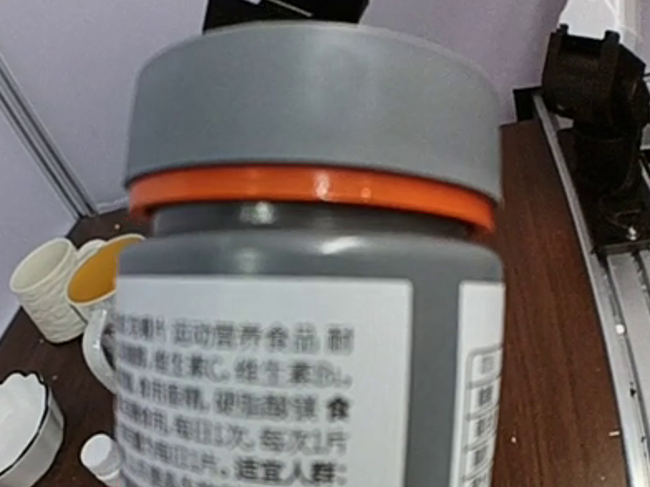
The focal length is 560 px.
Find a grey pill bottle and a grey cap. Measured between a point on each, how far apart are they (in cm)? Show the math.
Grey pill bottle: pixel (310, 303), depth ≈ 5.1 cm
Grey cap: pixel (284, 91), depth ≈ 5.3 cm
Offset across the image ≈ 2.1 cm
Depth offset = 5.3 - 5.1 = 0.2 cm
Straight-line distance = √(offset across the image² + depth offset²) = √(2.1² + 0.2²) = 2.1 cm
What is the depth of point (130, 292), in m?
0.060
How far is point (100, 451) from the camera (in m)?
0.393
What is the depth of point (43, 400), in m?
0.490
